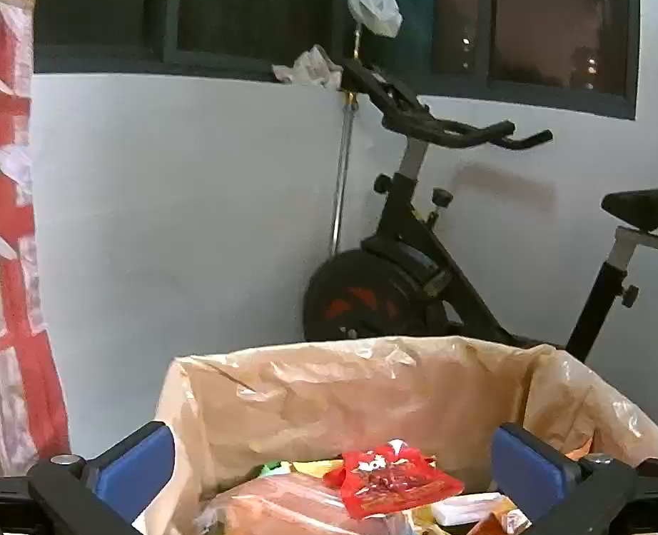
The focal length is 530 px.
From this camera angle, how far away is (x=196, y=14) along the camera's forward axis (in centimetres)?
130.8

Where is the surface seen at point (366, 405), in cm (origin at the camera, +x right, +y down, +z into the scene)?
(2.7, 10.1, 38.1)

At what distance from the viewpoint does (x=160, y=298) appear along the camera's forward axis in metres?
1.219

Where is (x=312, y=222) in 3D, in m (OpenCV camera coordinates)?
(-0.052, -0.139, 1.643)

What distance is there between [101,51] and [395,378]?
3.607 ft

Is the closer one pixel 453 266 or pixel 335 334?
pixel 453 266

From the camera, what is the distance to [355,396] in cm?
37.8

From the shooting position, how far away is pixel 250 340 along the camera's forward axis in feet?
4.926

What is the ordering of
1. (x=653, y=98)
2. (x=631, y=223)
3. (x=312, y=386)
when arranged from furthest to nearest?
(x=653, y=98)
(x=631, y=223)
(x=312, y=386)

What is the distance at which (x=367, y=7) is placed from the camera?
156.6 centimetres

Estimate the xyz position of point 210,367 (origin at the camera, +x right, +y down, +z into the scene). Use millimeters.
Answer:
(-81, 67, 350)

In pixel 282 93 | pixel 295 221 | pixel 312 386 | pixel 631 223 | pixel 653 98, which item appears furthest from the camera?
pixel 295 221

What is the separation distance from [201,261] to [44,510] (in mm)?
1269

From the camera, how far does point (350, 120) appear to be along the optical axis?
1.702 meters

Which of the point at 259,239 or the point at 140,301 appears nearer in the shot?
the point at 140,301

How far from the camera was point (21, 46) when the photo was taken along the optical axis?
579mm

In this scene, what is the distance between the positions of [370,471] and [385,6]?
160.2 centimetres

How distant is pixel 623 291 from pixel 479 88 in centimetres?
79.3

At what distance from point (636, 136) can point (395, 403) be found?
1168mm

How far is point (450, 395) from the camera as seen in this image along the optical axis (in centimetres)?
39.3

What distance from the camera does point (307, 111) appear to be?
1550 mm

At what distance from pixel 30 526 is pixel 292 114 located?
59.33 inches

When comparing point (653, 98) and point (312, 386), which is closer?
point (312, 386)
